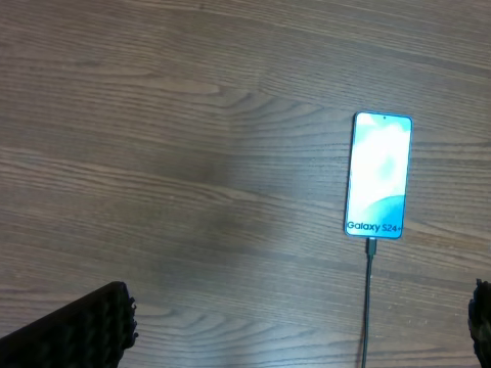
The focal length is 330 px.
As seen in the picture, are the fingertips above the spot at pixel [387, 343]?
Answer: Yes
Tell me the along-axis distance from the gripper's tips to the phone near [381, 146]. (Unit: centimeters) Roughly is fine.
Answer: 33 cm
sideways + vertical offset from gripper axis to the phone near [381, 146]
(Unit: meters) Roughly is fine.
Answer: Right: 0.11 m / down: 0.07 m
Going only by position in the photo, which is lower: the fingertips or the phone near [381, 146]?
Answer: The fingertips
